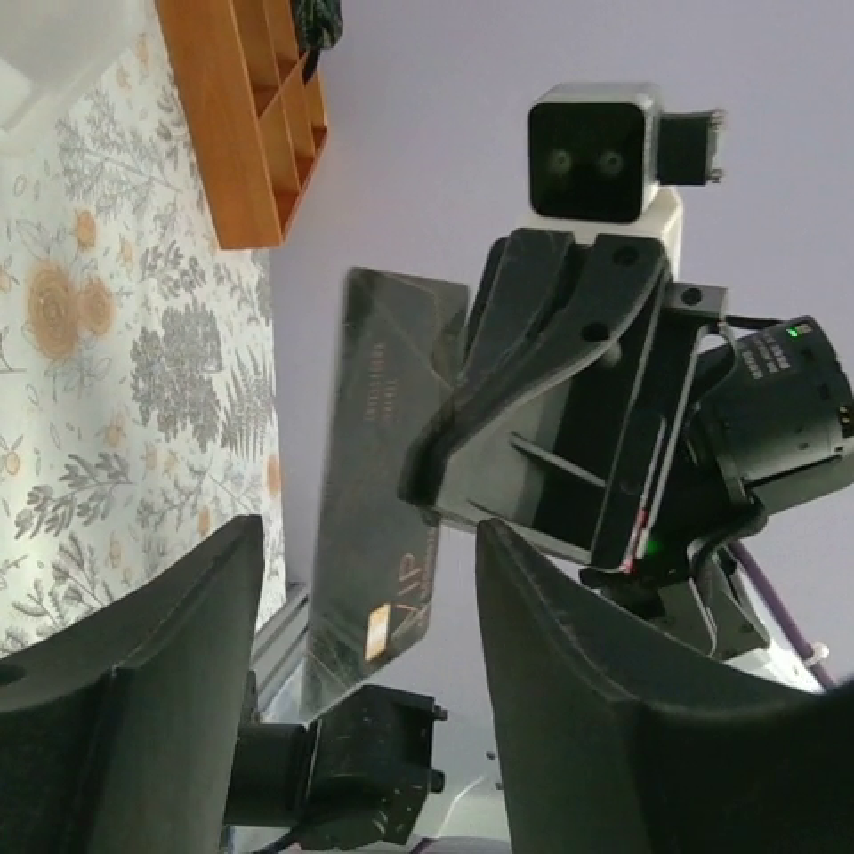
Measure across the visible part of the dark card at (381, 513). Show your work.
True size ≈ 8.4 cm
Endpoints: (362, 681), (408, 276)
Size in the image = sqrt((408 - 362)^2 + (681 - 276)^2) = 408 px
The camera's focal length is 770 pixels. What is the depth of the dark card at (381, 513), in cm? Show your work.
Depth = focal length * true size / size in the image = 770 * 8.4 / 408 = 15.9 cm
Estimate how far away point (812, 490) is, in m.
0.308
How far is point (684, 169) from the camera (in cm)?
25.5
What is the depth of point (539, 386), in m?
0.198
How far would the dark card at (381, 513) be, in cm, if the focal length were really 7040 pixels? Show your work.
Depth = focal length * true size / size in the image = 7040 * 8.4 / 408 = 144.9 cm
